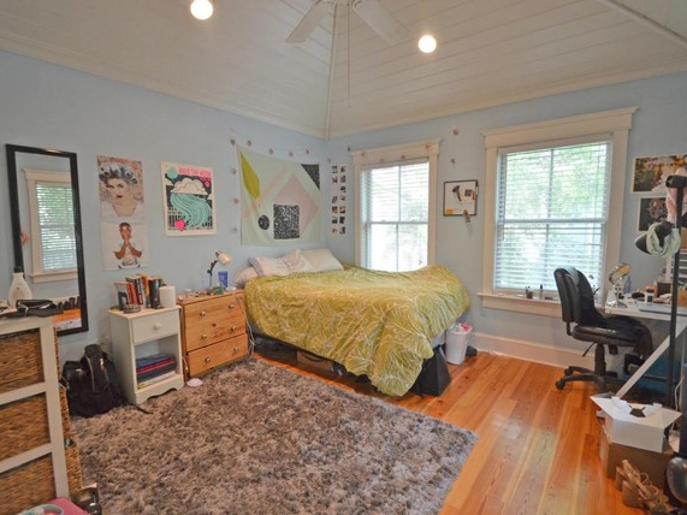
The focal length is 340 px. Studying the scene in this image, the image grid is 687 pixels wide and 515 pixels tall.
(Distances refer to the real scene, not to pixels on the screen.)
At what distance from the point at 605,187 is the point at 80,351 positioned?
4.39 meters

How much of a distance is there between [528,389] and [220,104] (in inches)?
147

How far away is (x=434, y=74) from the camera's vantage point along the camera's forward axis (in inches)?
126

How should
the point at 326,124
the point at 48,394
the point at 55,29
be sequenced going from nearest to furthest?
the point at 48,394
the point at 55,29
the point at 326,124

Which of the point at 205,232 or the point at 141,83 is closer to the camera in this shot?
the point at 141,83

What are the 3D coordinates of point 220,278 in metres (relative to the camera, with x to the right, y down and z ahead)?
(-1.21, 0.21, 3.37)

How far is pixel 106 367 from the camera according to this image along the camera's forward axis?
245cm

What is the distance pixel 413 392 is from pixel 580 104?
2783 millimetres

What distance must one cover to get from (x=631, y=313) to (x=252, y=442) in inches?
100

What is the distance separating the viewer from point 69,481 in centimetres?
130

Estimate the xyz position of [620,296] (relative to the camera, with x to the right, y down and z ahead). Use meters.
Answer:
(2.13, 0.30, 2.68)

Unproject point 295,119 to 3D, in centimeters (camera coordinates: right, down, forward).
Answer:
(-57, -163, 407)

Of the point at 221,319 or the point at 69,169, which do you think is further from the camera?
the point at 221,319

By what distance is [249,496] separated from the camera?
1624 mm

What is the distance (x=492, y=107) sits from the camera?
3.35m

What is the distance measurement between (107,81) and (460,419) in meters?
3.58

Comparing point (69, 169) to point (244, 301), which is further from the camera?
point (244, 301)

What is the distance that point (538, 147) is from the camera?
3.13 metres

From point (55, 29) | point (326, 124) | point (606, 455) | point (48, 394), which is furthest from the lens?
point (326, 124)

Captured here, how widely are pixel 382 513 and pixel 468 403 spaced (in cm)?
122

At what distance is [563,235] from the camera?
3126 mm

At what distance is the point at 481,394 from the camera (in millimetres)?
2654

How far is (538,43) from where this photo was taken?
2.68 metres
